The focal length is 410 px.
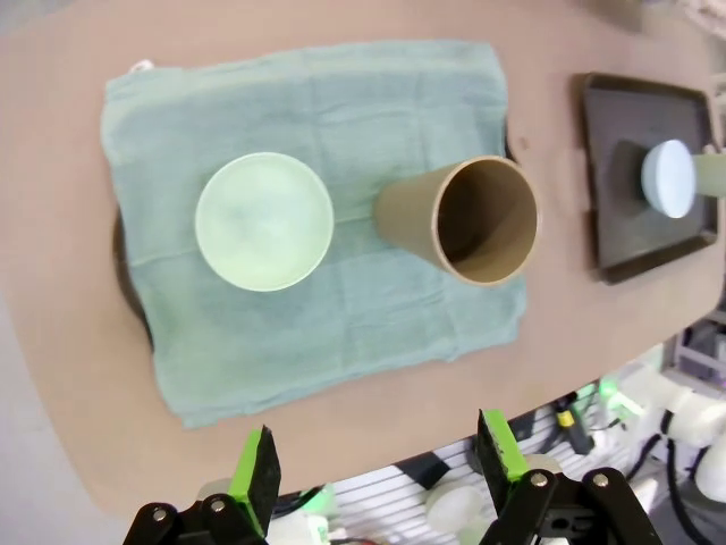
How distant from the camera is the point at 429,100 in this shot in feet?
1.319

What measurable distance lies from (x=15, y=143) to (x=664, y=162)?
2.573 ft

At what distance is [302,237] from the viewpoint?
36.6cm

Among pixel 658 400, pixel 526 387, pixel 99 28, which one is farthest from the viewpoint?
pixel 658 400

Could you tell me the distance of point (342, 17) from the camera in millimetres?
369

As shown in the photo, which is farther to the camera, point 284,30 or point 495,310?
point 495,310

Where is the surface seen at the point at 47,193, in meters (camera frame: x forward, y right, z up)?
(0.306, -0.293, 0.083)

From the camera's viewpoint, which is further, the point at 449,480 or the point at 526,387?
the point at 449,480

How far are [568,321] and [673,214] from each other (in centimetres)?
23.3

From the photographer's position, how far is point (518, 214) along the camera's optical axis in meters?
0.292

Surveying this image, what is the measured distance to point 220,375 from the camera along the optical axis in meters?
0.385

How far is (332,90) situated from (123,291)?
0.279 m

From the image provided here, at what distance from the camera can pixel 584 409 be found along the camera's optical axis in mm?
778

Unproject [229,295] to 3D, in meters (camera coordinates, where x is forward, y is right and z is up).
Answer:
(0.382, -0.121, -0.014)

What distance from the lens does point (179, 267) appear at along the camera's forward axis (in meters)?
0.363

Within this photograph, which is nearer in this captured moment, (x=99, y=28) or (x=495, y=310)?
(x=99, y=28)

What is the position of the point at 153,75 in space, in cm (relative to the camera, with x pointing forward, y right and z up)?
(31.8, -18.8, 19.1)

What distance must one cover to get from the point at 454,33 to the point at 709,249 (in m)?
0.733

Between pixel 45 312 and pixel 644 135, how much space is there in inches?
31.96

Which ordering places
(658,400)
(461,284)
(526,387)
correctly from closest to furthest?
(461,284)
(526,387)
(658,400)

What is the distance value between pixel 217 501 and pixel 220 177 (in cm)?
30.6

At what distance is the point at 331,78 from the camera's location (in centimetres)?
36.5

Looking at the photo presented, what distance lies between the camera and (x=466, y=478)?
28.76 inches
